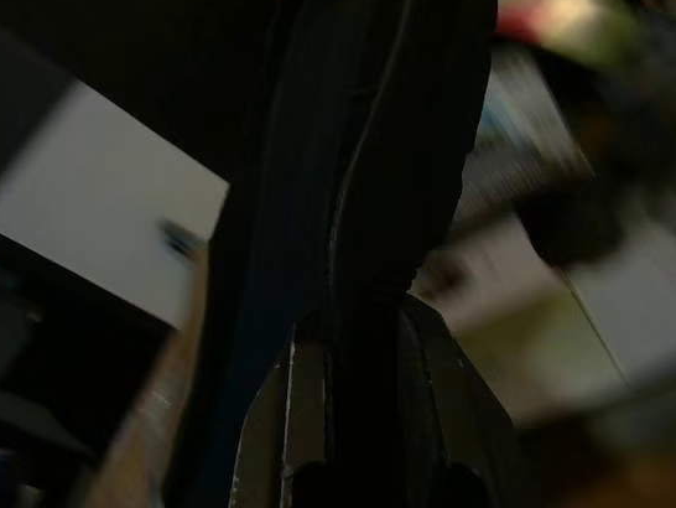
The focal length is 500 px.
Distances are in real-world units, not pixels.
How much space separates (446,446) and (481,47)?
7.7 cm

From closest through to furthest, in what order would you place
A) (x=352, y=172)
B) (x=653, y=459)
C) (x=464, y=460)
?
(x=464, y=460)
(x=352, y=172)
(x=653, y=459)

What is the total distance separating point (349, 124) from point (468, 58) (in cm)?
2.8

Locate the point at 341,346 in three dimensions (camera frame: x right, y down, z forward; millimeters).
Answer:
(0, 16, 85)

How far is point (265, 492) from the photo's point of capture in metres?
0.063

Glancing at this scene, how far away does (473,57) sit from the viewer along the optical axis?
0.101 m

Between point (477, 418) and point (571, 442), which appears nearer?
point (477, 418)

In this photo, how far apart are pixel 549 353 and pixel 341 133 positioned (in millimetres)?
100

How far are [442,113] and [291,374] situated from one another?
57mm

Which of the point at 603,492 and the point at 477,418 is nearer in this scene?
the point at 477,418

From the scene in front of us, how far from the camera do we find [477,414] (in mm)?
72

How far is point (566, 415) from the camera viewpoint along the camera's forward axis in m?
0.145

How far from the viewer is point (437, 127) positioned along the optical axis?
0.321 ft

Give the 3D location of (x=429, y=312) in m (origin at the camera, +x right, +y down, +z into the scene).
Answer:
(0.016, 0.010, 0.090)

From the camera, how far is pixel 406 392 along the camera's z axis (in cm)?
8.2

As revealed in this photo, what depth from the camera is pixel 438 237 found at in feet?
0.324

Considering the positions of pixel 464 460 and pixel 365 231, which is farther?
pixel 365 231

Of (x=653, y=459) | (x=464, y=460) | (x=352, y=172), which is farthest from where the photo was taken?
(x=653, y=459)

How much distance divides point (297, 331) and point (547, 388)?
0.097m

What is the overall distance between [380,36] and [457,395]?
0.068 meters

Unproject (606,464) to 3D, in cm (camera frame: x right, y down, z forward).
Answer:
(7.0, 5.4, 13.3)

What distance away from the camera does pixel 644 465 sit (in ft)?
0.416

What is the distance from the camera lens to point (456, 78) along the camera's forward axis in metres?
0.099
